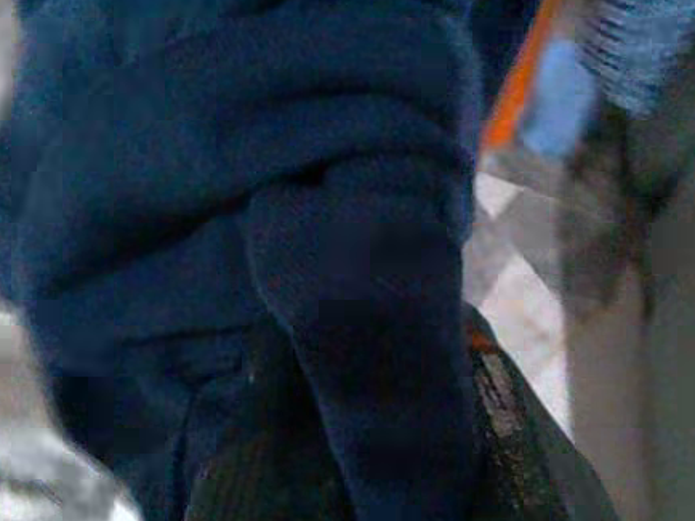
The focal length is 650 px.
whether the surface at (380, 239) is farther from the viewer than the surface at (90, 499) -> no
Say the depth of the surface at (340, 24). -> 71 millimetres
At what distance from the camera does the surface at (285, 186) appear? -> 70 millimetres
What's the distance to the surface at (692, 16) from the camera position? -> 702 millimetres
